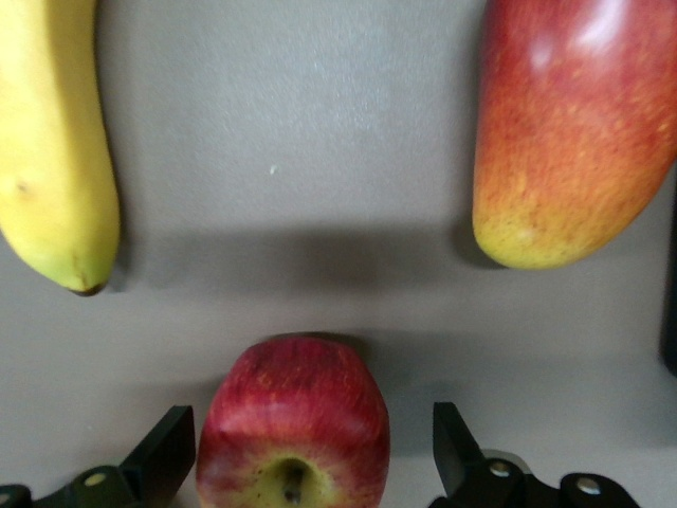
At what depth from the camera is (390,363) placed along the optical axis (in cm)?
18.3

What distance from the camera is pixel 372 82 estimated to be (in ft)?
0.516

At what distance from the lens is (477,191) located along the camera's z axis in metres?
0.141

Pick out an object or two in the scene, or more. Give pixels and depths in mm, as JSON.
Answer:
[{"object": "apple", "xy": [294, 424], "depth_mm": 125}]

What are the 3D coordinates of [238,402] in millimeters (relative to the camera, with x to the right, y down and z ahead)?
(-33, 46, 131)

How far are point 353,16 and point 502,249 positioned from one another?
102mm

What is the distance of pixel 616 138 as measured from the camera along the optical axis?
11.0 cm

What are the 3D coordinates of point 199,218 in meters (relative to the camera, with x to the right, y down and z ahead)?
(-0.059, -0.017, 0.169)

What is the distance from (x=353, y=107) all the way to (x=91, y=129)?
0.096 m

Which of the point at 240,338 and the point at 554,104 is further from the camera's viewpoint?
the point at 240,338

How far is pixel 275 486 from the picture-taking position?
12.9 cm

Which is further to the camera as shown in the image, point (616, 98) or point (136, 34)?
point (136, 34)

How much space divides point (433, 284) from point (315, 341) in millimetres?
55

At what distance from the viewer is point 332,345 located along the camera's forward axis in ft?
0.534

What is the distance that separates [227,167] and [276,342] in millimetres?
73

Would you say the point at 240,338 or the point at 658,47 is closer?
the point at 658,47

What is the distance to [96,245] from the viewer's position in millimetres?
148

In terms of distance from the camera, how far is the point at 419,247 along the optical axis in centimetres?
17.1
